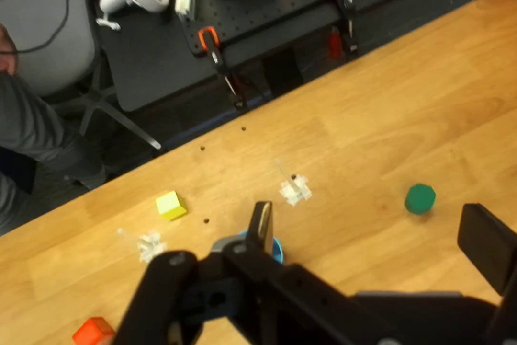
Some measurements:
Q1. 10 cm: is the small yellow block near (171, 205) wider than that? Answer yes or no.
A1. no

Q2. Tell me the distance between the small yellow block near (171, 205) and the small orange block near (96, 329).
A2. 20.2 cm

